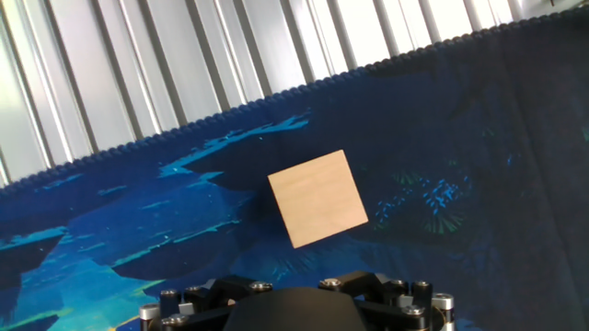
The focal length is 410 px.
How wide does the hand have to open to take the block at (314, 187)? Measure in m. 0.060 m
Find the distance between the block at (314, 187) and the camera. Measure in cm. 31.6 cm
